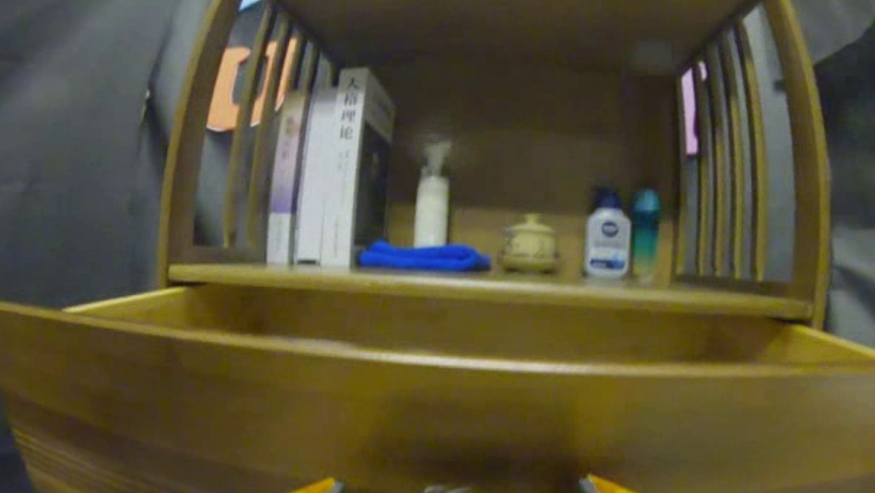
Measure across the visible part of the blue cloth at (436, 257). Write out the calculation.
Actual size: about 14.4 cm
Opposite edges: (359, 254), (486, 259)
Size in the image = sqrt((486 - 359)^2 + (259 - 254)^2) = 127 px
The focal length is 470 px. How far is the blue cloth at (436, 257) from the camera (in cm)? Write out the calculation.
Depth = focal length * actual size / size in the image = 470 * 14.4 / 127 = 53.3 cm
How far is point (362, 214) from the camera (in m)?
0.543
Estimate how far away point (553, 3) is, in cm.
42.8
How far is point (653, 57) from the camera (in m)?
0.539
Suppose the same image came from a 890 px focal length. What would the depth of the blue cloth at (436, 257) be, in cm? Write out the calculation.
Depth = focal length * actual size / size in the image = 890 * 14.4 / 127 = 100.9 cm
